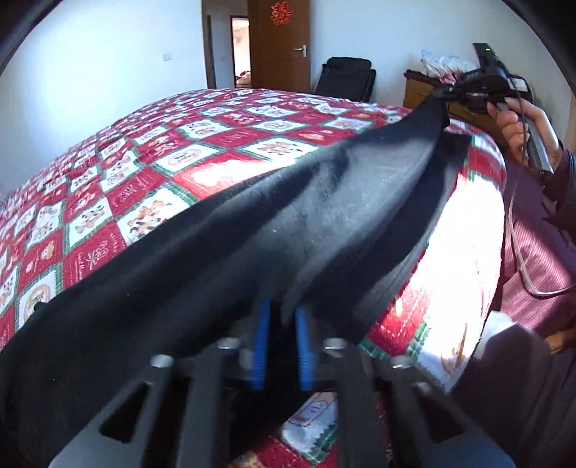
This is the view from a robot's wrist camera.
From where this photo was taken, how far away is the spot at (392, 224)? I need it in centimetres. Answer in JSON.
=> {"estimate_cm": 17.3}
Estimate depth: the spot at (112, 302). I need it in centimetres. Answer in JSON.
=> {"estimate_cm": 10.4}
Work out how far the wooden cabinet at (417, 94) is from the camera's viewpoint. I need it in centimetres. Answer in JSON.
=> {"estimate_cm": 100.6}
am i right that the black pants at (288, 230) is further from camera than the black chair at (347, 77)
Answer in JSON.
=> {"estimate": false}
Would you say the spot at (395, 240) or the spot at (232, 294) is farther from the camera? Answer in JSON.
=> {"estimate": "spot at (395, 240)"}
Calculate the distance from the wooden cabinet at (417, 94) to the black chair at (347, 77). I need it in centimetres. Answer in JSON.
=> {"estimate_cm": 94.7}
